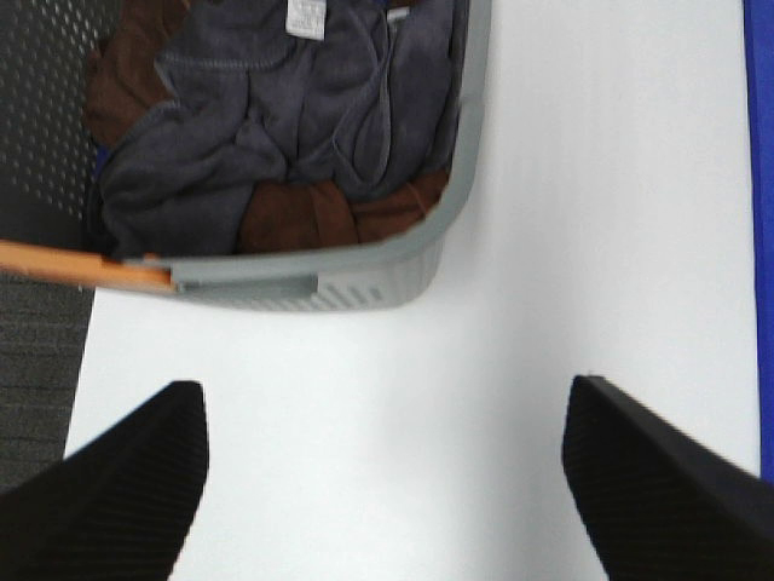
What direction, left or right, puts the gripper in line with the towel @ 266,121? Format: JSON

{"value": "left"}

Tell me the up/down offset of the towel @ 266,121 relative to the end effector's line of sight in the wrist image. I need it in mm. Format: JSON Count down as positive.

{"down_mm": -18}

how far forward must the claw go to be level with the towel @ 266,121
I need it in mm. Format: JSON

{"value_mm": 321}

